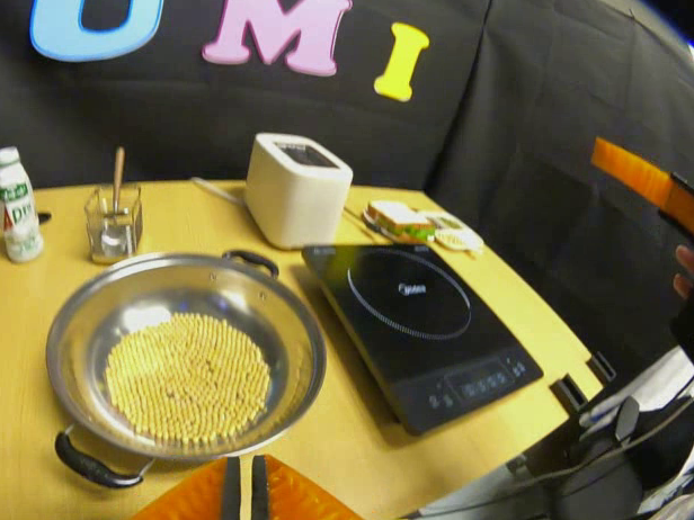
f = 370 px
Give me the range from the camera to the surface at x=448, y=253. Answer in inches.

29.2 inches.

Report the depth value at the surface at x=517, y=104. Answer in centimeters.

103.5 centimeters.

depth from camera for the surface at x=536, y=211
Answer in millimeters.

1057 millimeters.

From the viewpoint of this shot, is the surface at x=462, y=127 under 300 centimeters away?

Yep.

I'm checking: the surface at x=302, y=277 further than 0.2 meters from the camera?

Yep.

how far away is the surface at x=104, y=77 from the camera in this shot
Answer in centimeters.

56.2 centimeters.

